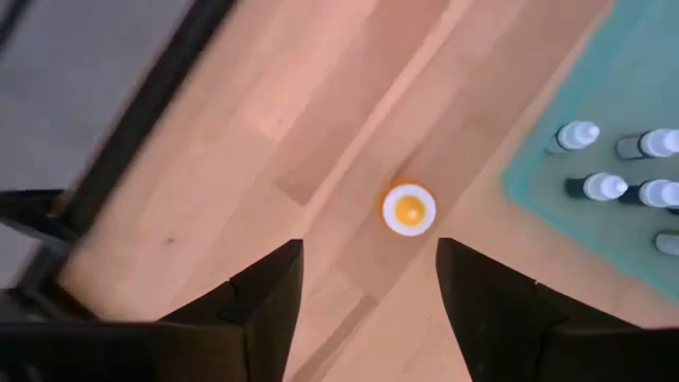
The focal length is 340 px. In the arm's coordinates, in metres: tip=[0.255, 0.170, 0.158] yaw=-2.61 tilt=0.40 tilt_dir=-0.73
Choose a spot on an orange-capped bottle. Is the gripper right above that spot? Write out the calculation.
Orange-capped bottle: at (408, 208)
Where the gripper would land: (382, 226)
Gap right in the image ≈ 0.019 m
Gap up in the image ≈ 0.014 m
Image right, in the arm's axes = (cos(yaw), sin(yaw)) = (cos(-2.61), sin(-2.61)) = (-0.862, -0.507)
Image up, in the arm's axes = (-sin(yaw), cos(yaw)) = (0.507, -0.862)
Move = gap right × image right + gap up × image up = 0.019 × (-0.862, -0.507) + 0.014 × (0.507, -0.862) = (-0.009, -0.022) m
Goal = tip + move = (0.255, 0.170) + (-0.009, -0.022) = (0.246, 0.148) m
Distance to move = √((-0.009)² + (-0.022)²) = 0.024 m
Lined up (within 0.02 m)? 0.024 ≥ 0.02, so no
